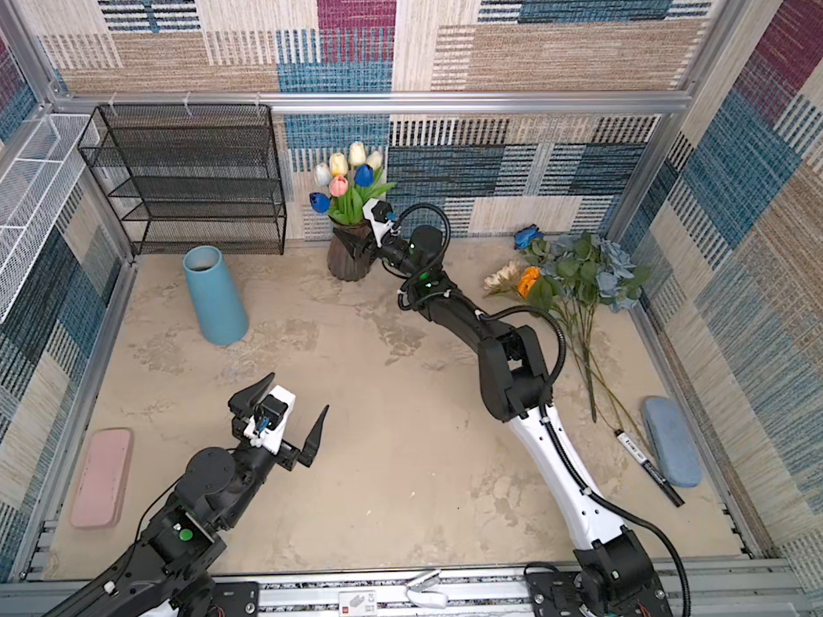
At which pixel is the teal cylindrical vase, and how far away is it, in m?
(217, 302), 0.966 m
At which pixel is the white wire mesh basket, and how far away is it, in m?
(48, 165), 0.895 m
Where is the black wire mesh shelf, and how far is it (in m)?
(177, 179), 1.130 m
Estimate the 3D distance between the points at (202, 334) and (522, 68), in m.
0.821
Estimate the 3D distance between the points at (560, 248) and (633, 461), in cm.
46.7
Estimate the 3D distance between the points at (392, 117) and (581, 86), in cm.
37.1
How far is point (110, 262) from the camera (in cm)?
120.5
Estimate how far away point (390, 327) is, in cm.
108.9
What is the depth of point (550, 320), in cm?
69.1
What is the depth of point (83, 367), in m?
1.064
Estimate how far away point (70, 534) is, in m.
0.814
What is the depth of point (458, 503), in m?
0.842
